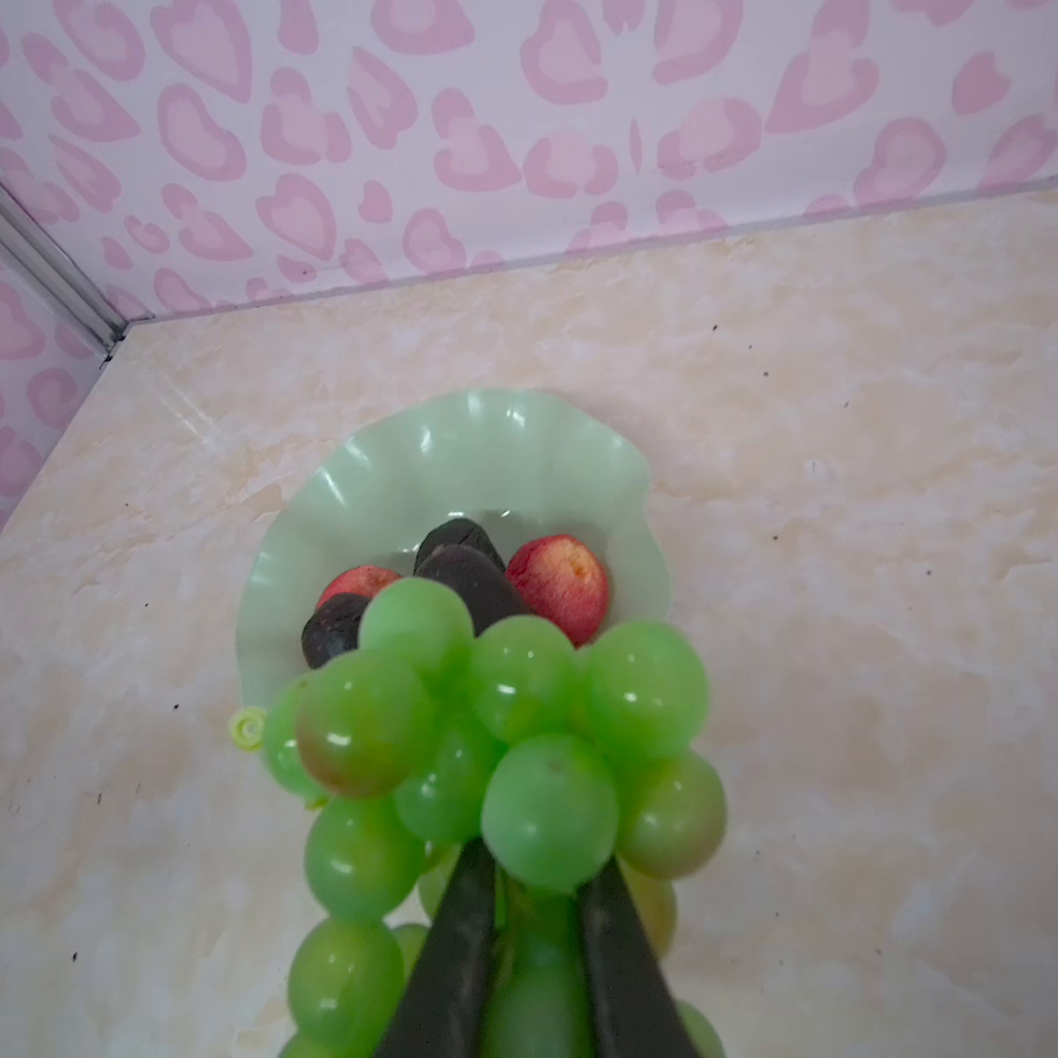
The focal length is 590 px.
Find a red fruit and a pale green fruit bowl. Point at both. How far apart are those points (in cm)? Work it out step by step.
Red fruit: at (555, 570), depth ≈ 27.7 cm
Pale green fruit bowl: at (502, 457), depth ≈ 35.6 cm
Gap across the image ≈ 6.5 cm
Depth gap = 35.6 - 27.7 = 7.9 cm
Distance = √(gap across the image² + depth gap²) = √(6.5² + 7.9²) = 10.2 cm
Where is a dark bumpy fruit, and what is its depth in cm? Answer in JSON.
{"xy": [332, 626], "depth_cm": 26.5}
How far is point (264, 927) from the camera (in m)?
0.293
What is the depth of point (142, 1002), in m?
0.290
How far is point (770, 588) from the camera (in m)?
0.314
